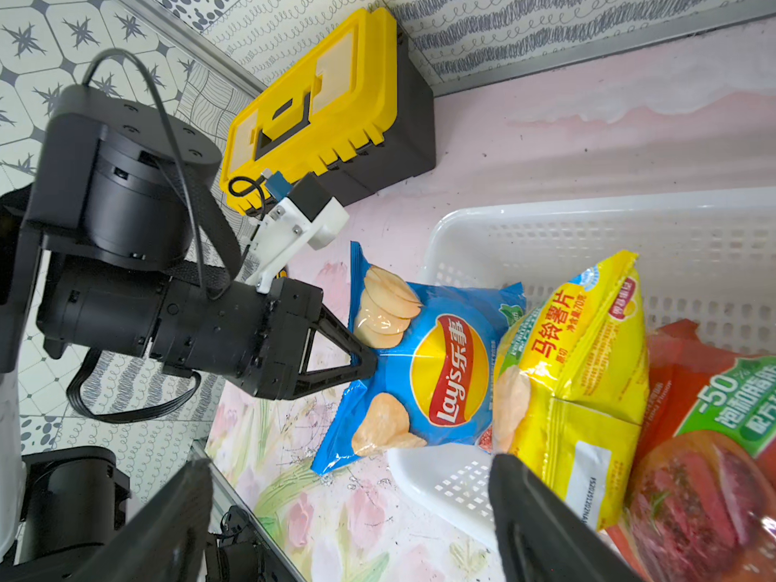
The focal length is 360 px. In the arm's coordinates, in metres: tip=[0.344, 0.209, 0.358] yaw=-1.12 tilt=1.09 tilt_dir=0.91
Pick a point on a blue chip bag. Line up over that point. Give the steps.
Blue chip bag: pixel (432, 376)
Spot straight below the gripper: (597, 466)
Error right in the picture ~ -0.061 m
Error up in the picture ~ 0.056 m
Picture right, in the arm's axes = (cos(yaw), sin(yaw)) = (cos(-1.12), sin(-1.12)) = (0.436, -0.900)
Picture up, in the arm's axes = (-sin(yaw), cos(yaw)) = (0.900, 0.436)
Move = error right * picture right + error up * picture up = -0.061 * (0.436, -0.900) + 0.056 * (0.900, 0.436) = (0.024, 0.079) m
Target = tip + move = (0.344, 0.209) + (0.024, 0.079) = (0.368, 0.288) m
Length of the move = sqrt(0.024**2 + 0.079**2) = 0.083 m
Lined up before the move (within 0.02 m)? 0.083 >= 0.02, so no
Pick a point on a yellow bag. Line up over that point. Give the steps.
Yellow bag: pixel (584, 361)
Spot straight below the gripper: (597, 466)
Error right in the picture ~ 0.037 m (measured parallel to the ground, though from here the point appears left of the landing spot)
Error up in the picture ~ 0.050 m
Picture right, in the arm's axes = (cos(yaw), sin(yaw)) = (cos(-1.12), sin(-1.12)) = (0.436, -0.900)
Picture up, in the arm's axes = (-sin(yaw), cos(yaw)) = (0.900, 0.436)
Move = error right * picture right + error up * picture up = 0.037 * (0.436, -0.900) + 0.050 * (0.900, 0.436) = (0.061, -0.011) m
Target = tip + move = (0.344, 0.209) + (0.061, -0.011) = (0.405, 0.198) m
Length of the move = sqrt(0.061**2 + (-0.011)**2) = 0.062 m
Lined up before the move (within 0.02 m)? 0.062 >= 0.02, so no
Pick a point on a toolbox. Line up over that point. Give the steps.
Toolbox: pixel (342, 121)
Spot straight below the gripper: (597, 466)
Error right in the picture ~ -0.154 m
Error up in the picture ~ 0.360 m
Picture right, in the arm's axes = (cos(yaw), sin(yaw)) = (cos(-1.12), sin(-1.12)) = (0.436, -0.900)
Picture up, in the arm's axes = (-sin(yaw), cos(yaw)) = (0.900, 0.436)
Move = error right * picture right + error up * picture up = -0.154 * (0.436, -0.900) + 0.360 * (0.900, 0.436) = (0.257, 0.296) m
Target = tip + move = (0.344, 0.209) + (0.257, 0.296) = (0.601, 0.505) m
Length of the move = sqrt(0.257**2 + 0.296**2) = 0.392 m
Lined up before the move (within 0.02 m)? 0.392 >= 0.02, so no
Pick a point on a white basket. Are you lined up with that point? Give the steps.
White basket: pixel (753, 259)
Spot straight below the gripper: (597, 466)
Error right in the picture ~ 0.141 m
Error up in the picture ~ 0.127 m
Picture right, in the arm's axes = (cos(yaw), sin(yaw)) = (cos(-1.12), sin(-1.12)) = (0.436, -0.900)
Picture up, in the arm's axes = (-sin(yaw), cos(yaw)) = (0.900, 0.436)
Move = error right * picture right + error up * picture up = 0.141 * (0.436, -0.900) + 0.127 * (0.900, 0.436) = (0.176, -0.072) m
Target = tip + move = (0.344, 0.209) + (0.176, -0.072) = (0.520, 0.137) m
Length of the move = sqrt(0.176**2 + (-0.072)**2) = 0.190 m
Lined up (within 0.02 m)? 0.190 >= 0.02, so no
